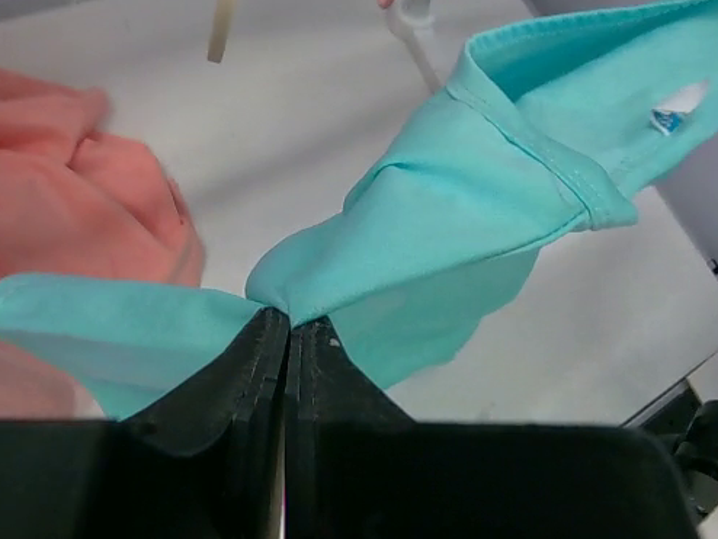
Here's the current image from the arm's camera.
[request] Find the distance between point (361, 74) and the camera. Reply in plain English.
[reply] In camera coordinates, point (361, 74) has a depth of 0.694 m.
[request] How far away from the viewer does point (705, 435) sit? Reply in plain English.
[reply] The z-distance from the camera to point (705, 435) is 0.539 m.
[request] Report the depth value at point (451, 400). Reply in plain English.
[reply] Measured from the camera, point (451, 400) is 0.600 m away.
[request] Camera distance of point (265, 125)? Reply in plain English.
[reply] The estimated depth of point (265, 125) from the camera is 0.633 m.
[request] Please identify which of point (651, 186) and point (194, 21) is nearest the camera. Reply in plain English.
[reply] Between point (651, 186) and point (194, 21), the one that comes first in depth is point (194, 21).
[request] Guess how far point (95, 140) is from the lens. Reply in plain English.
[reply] The z-distance from the camera to point (95, 140) is 0.560 m.
